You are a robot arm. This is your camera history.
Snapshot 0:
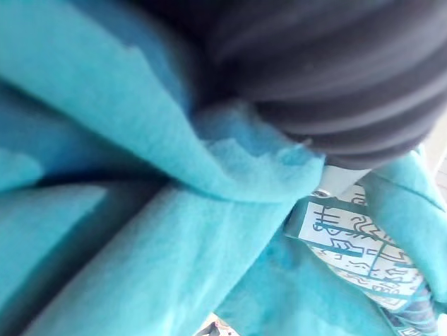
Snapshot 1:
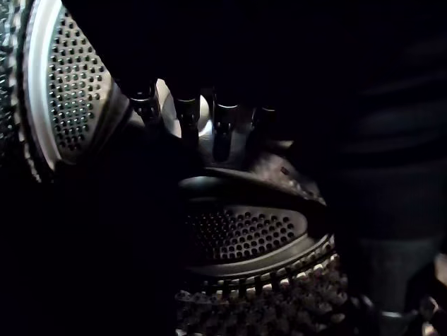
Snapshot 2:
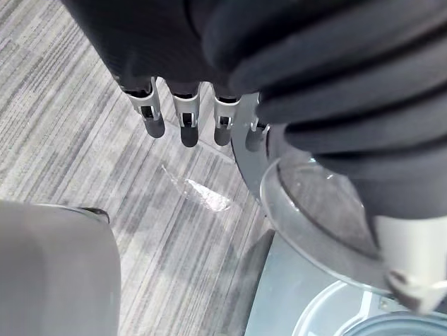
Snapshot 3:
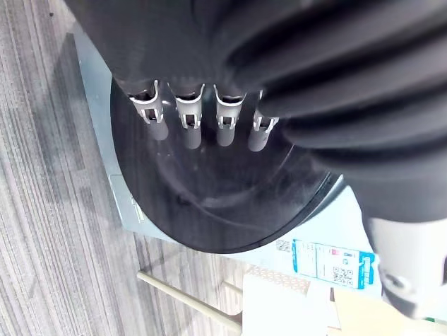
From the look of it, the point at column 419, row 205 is 0.075 metres from the camera.
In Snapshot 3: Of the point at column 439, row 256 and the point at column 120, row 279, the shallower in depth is the point at column 439, row 256.
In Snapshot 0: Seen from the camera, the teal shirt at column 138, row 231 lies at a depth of 0.058 metres.
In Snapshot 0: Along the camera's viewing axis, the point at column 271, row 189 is 0.071 metres out.
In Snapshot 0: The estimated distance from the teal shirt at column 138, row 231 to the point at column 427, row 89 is 0.083 metres.
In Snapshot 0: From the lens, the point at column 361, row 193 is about 0.099 metres away.
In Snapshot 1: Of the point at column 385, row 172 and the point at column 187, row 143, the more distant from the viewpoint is the point at column 187, row 143.
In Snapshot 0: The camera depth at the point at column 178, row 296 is 0.063 metres.
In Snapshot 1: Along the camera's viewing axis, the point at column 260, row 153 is 0.106 metres out.
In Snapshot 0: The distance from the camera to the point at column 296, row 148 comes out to 0.073 metres.
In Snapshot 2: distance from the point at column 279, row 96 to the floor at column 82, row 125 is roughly 0.601 metres
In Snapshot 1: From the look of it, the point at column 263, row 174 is 0.113 metres from the camera.
